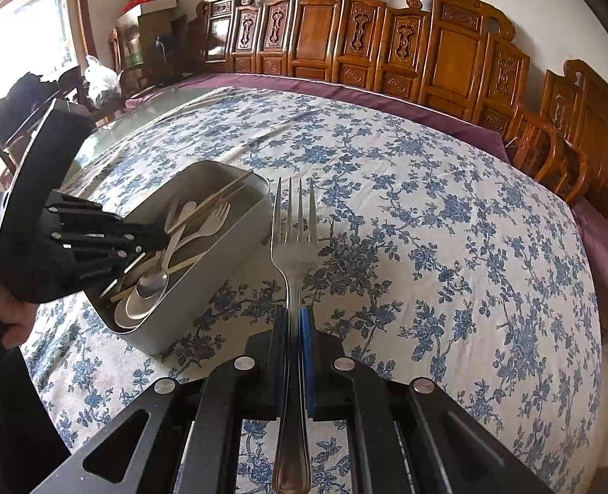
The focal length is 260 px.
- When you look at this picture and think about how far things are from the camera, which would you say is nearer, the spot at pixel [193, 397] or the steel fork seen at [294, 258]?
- the spot at pixel [193, 397]
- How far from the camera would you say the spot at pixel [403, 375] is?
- approx. 18.5 centimeters
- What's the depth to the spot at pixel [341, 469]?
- approx. 13.6 centimeters
